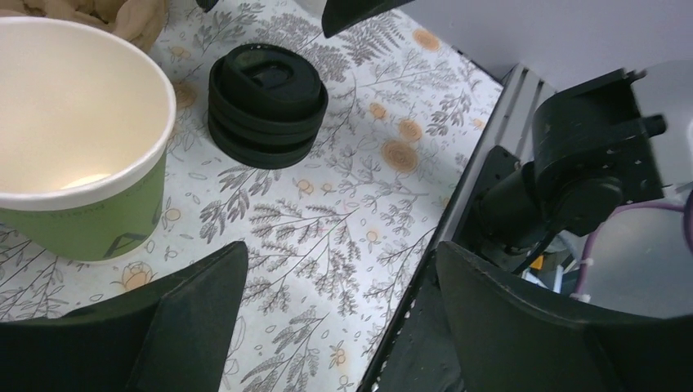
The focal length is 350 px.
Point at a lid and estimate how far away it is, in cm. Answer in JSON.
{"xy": [270, 77], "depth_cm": 25.9}
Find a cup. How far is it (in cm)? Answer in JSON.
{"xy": [87, 97], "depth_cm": 17.6}
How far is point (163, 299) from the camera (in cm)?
8.3
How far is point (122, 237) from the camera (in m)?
0.181
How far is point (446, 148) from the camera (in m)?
0.376
